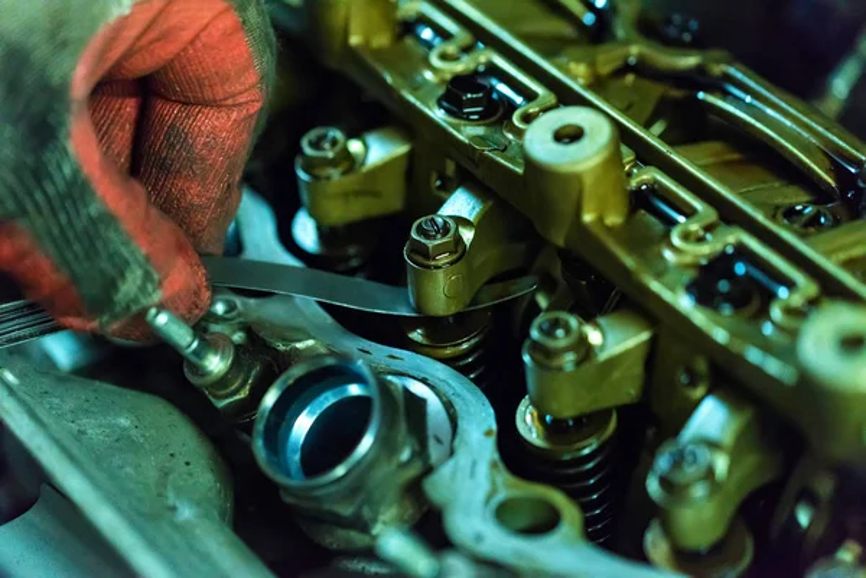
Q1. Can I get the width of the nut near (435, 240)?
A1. Approx. 0.4 inches.

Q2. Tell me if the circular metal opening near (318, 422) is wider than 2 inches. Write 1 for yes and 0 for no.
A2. 0

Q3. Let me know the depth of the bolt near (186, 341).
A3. Approx. 12.7 inches.

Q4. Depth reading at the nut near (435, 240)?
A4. Approx. 13.0 inches.

